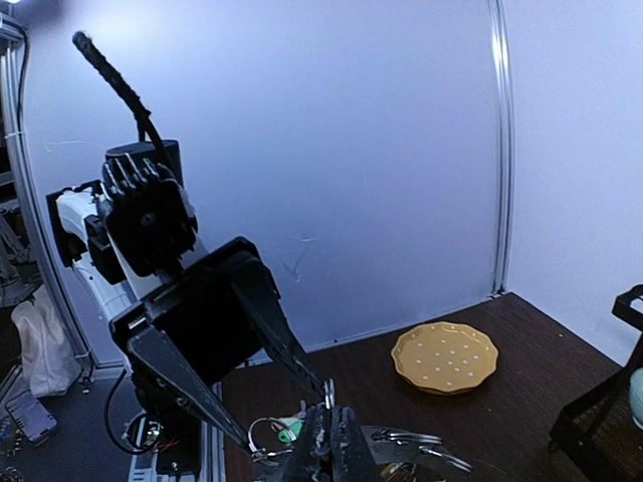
### Taking depth into account, what's the distance between the spot at pixel [176, 68] and the spot at pixel [364, 306] (cm)?
about 60.8 centimeters

### Taking depth into account, what's the distance between the spot at pixel [529, 452] and the spot at pixel [534, 214] (cm)?
about 51.0 centimeters

### Taking depth into account, what's the distance between the spot at pixel [271, 365] and the spot at pixel [381, 393] (cm)?
about 22.0 centimeters

### Give the range difference of the spot at pixel [461, 113] relative to the spot at pixel [176, 68]. Answer in cm.
about 16.0 centimeters

### What's the distance to the spot at pixel [529, 452] from the camera position (cm)?
about 35.5 centimeters

